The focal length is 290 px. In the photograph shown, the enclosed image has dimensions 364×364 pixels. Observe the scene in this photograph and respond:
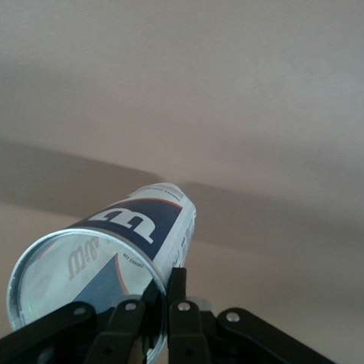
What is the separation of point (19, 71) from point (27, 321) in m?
0.262

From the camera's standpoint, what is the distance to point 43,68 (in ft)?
1.016

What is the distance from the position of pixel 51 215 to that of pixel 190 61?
245 millimetres

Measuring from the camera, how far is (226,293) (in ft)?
1.365

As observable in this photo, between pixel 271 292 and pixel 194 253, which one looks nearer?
pixel 194 253

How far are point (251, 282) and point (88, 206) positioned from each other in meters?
0.246

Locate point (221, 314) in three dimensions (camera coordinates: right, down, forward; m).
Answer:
(0.015, 0.052, 0.114)

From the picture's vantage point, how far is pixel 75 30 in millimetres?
300

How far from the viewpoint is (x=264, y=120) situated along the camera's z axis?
1.111 feet

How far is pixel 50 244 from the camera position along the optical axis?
0.158 metres

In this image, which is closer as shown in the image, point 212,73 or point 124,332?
point 124,332

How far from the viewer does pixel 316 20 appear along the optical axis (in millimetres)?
307

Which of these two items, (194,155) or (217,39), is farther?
(194,155)

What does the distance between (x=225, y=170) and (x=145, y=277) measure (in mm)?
192

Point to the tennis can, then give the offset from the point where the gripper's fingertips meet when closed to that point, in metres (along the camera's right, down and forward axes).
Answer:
(132, 235), offset (-0.017, -0.038, -0.019)

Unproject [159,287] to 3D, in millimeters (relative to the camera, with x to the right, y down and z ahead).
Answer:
(-10, 49, 137)

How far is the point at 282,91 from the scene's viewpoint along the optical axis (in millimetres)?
329

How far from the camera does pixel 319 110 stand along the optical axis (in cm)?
33.8
